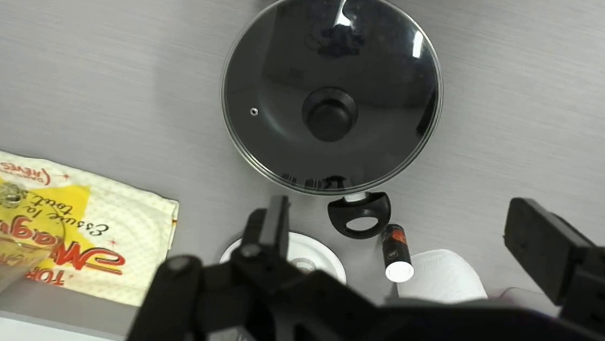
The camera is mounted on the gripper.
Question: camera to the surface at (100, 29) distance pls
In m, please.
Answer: 0.544 metres

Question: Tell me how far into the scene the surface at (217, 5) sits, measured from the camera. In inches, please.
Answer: 20.2 inches

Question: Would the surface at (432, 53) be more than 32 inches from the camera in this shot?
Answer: no

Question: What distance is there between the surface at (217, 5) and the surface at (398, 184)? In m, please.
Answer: 0.366 metres

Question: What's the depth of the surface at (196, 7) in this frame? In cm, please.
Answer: 51.5 centimetres

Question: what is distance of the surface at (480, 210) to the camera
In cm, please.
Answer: 63.4 centimetres

